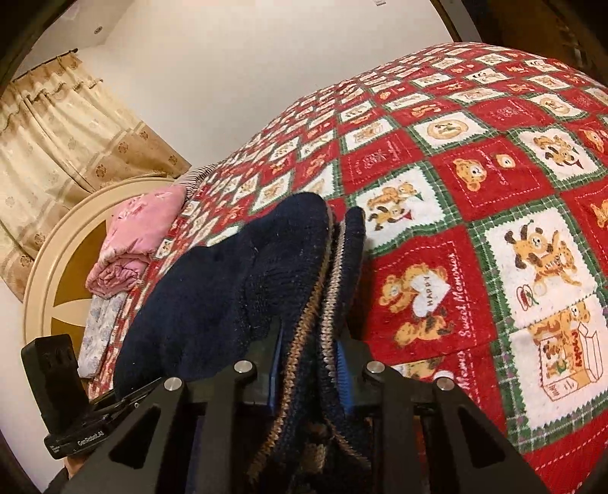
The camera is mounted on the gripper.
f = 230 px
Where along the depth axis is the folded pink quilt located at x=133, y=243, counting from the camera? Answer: Its depth is about 27.0 inches.
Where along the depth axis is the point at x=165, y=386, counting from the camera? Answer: Its depth is about 2.4 inches.
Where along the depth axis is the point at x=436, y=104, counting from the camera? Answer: Its depth is about 9.6 inches.
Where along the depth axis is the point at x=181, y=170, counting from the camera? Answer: Its depth is about 57.9 inches.
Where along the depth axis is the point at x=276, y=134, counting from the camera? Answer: Its depth is about 27.7 inches.
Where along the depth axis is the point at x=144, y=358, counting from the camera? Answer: Its depth is about 5.8 inches.
